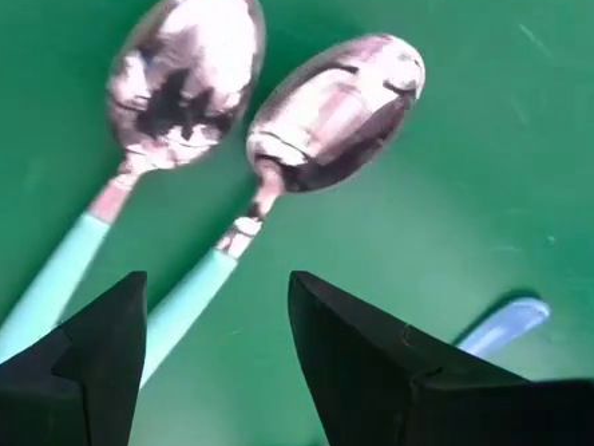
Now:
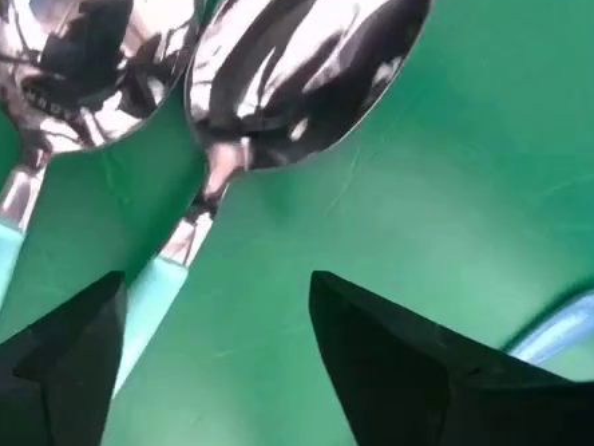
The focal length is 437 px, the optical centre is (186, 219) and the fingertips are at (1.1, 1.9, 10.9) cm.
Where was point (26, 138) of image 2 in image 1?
[125, 156]
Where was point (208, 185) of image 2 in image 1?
[257, 200]
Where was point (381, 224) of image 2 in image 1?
[375, 237]
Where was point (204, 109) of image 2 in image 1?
[261, 148]
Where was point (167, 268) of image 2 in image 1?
[222, 258]
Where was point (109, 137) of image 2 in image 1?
[187, 160]
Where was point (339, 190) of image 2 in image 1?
[348, 210]
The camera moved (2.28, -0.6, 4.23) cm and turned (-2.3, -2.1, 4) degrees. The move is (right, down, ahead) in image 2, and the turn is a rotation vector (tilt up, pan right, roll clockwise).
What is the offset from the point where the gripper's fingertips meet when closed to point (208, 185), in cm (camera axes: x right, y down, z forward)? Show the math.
Match in image 1: (257, 200)
Lens distortion: small
Corrected for the turn = (257, 200) rotated by (2.3, 2.1, -4) degrees = (272, 177)
Disparity in x = 272 − 208 = 64 px
Pixels from centre = 272 − 186 = 86 px
Depth = (focal length × move right − pixels from centre × move ahead) / disparity = (437 × 2.28 − 86 × 4.23) / 64 = (996.36 − 363.78) / 64 = 632.58 / 64 = 9.9 cm
Right of the camera = (x − centre x) × depth / focal length = (208 − 186) × 9.9 / 437 = 0.5 cm
Down from the camera = (y − centre y) × depth / focal length = (185 − 219) × 9.9 / 437 = -0.8 cm
Offset = (right, down, depth) − fingertips = (0.5, -0.8, 9.9) − (1.1, 1.9, 10.9) = (-0.6, -2.7, -1.0) cm
Between the fingers? no
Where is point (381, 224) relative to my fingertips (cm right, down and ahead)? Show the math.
Match in image 1: (375, 237)
Lens distortion: small
Corrected for the turn = (375, 237) rotated by (2.3, 2.1, -4) degrees = (394, 206)
Disparity in y = 206 − 224 = -18 px
Pixels from centre = 206 − 219 = -13 px
Depth = (focal length × move down − pixels from centre × move ahead) / disparity = (437 × (-0.6) − (-13) × 4.23) / (-18) = (-262.2 − (-54.99)) / (-18) = -207.21 / (-18) = 11.5 cm
Right of the camera = (x − centre x) × depth / focal length = (381 − 186) × 11.5 / 437 = 5.1 cm
Down from the camera = (y − centre y) × depth / focal length = (224 − 219) × 11.5 / 437 = 0.1 cm
Offset = (right, down, depth) − fingertips = (5.1, 0.1, 11.5) − (1.1, 1.9, 10.9) = (4.0, -1.8, 0.6) cm
Between the fingers? maybe
